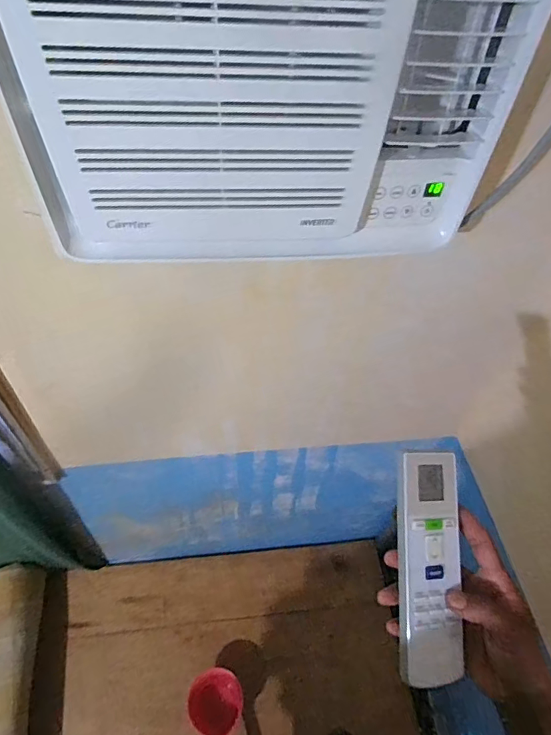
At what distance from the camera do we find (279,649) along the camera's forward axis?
1455mm

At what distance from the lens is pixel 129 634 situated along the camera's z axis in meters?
1.454

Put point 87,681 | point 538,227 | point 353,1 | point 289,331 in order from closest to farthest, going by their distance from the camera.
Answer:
point 353,1, point 538,227, point 289,331, point 87,681

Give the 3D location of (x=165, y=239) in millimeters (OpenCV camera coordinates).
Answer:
(-120, -139, 505)

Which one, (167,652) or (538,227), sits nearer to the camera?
(538,227)

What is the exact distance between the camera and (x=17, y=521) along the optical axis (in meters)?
1.096

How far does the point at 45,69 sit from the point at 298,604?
154.2 centimetres

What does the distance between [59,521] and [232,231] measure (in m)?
1.084

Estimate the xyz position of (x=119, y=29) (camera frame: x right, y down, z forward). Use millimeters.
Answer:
(-123, -267, 367)

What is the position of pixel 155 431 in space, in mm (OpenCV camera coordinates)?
(-271, 143, 1048)

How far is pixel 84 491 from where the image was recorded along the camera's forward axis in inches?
45.84

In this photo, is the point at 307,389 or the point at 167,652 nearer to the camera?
the point at 307,389

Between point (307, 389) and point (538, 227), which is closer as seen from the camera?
point (538, 227)

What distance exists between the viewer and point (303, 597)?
1.517 metres

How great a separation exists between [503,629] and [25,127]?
577mm

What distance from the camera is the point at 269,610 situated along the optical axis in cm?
151.1

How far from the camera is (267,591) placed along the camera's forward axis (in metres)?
1.540

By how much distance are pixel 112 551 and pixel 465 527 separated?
1.342 meters

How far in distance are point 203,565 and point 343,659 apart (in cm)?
52.7

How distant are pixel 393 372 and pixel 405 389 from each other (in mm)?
53

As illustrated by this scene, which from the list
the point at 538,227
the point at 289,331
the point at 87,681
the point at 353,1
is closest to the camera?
the point at 353,1

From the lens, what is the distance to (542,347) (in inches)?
32.46

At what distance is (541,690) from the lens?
371 mm
